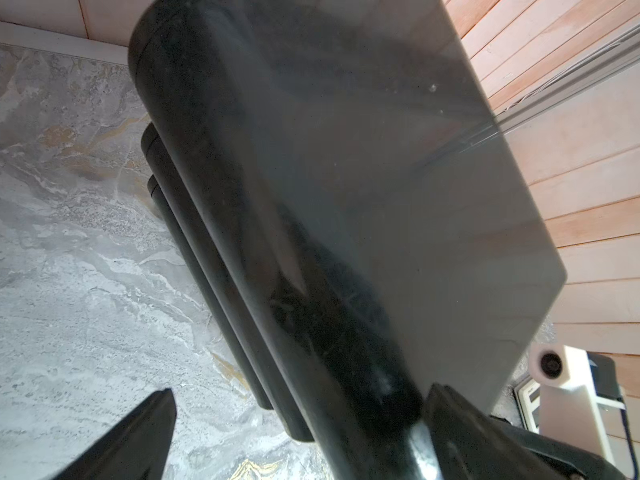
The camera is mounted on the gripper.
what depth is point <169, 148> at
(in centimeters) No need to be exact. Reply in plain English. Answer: Point <169, 148> has a depth from the camera of 10 cm.
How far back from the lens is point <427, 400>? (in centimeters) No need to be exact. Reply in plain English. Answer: Looking through the camera, point <427, 400> is about 9 cm away.
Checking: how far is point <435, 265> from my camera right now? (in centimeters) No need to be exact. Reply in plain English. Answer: The camera sees point <435, 265> at a depth of 13 cm.
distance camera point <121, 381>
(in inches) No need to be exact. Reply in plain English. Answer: The camera sees point <121, 381> at a depth of 8 in.
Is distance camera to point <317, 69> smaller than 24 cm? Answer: Yes.
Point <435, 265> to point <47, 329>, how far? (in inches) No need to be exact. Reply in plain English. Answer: The segment joining point <435, 265> and point <47, 329> has a length of 10 in.
